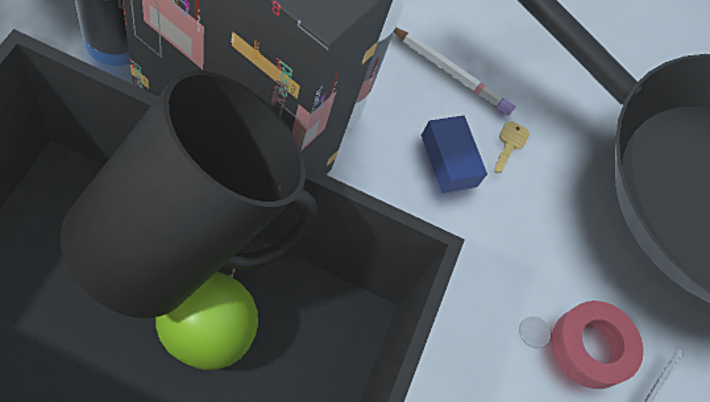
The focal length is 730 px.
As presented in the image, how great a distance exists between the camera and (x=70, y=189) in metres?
0.518

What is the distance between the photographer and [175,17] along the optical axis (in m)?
0.443

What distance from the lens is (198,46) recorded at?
44.9 centimetres

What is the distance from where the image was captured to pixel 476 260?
0.562 meters

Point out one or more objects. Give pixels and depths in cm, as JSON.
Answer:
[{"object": "coin", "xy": [535, 332], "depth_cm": 54.4}, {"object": "box", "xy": [246, 0], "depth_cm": 38.0}]

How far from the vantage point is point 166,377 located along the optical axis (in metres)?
0.476

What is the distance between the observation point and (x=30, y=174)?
1.695 ft

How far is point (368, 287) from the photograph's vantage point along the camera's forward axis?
1.724 ft

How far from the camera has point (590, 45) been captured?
608 millimetres
